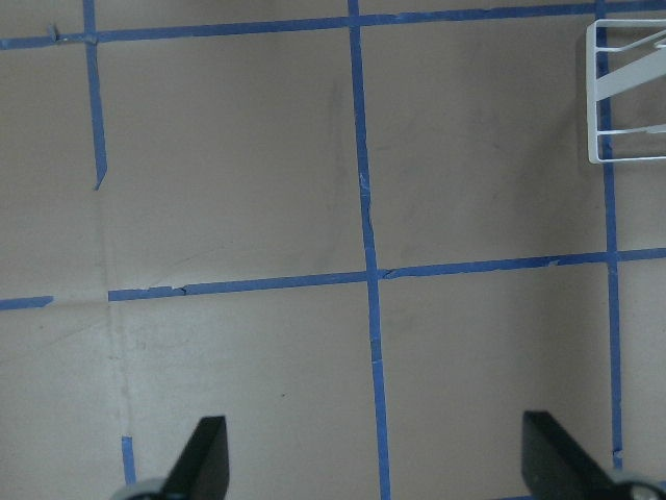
Query: Give the 3D distance separating the surface at 139,290 and the surface at 546,142. Measure in millimetres. A rough figure will do.
Result: 412
Query: Give the 3D distance separating the surface at 584,228 and the surface at 13,321. Measure in millimetres. A rough figure will do.
Result: 552
Query: Give the 3D distance separating the surface at 27,379 and the surface at 62,267. Measure in millimetres. A rough figure will do.
Result: 113
Query: What's the distance from my viewpoint to the surface at 48,480 in millimetres? A rough figure will do.
Result: 463
